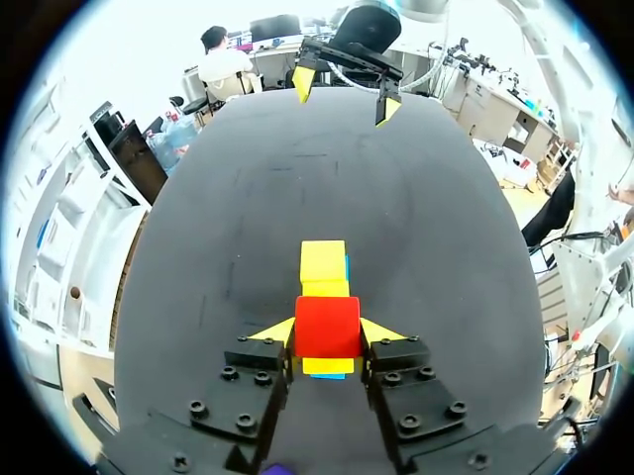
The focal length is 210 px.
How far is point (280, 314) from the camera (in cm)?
21.1
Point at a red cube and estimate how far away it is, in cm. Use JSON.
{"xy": [327, 327], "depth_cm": 10.2}
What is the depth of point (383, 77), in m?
0.201
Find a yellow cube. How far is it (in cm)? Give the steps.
Pixel: (323, 262)
Endpoints: (300, 262), (345, 260)
Apparent size = sqrt((345 - 300)^2 + (262 - 260)^2) = 45 px
Real size ≈ 3.1 cm
Distance = focal length * real size / apparent size = 210 * 3.1 / 45 = 14.5 cm
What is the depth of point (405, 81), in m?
2.004
